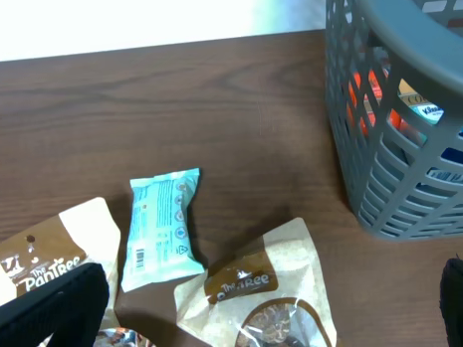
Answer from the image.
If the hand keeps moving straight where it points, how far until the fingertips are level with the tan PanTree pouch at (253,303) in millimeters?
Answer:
134 millimeters
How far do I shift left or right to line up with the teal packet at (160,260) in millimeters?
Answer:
Left: 99 millimeters
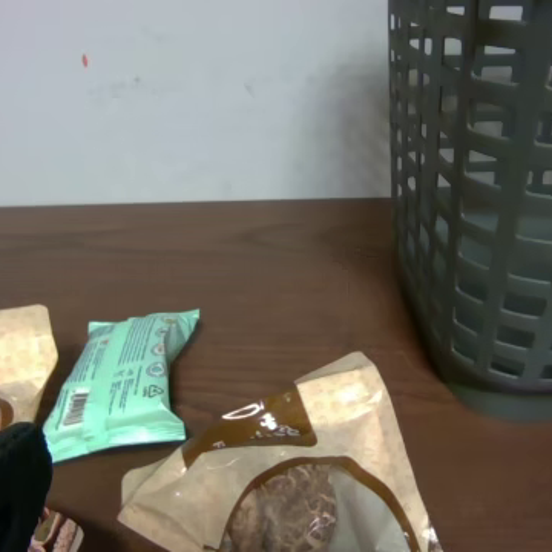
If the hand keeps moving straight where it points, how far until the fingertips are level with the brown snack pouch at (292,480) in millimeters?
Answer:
95 millimeters
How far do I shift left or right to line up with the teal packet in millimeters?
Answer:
Left: 99 millimeters
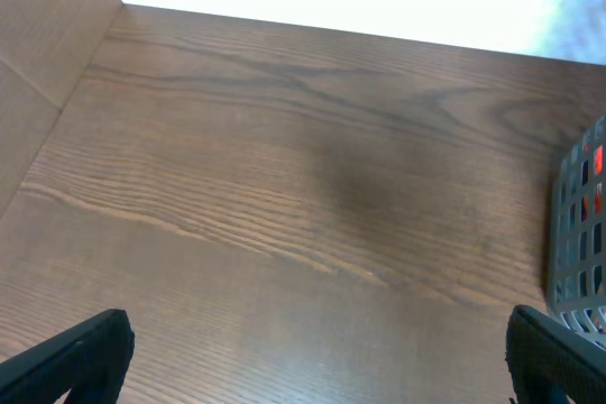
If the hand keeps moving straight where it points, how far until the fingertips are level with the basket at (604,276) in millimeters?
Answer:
144 millimeters
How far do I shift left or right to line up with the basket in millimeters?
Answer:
Right: 222 millimeters
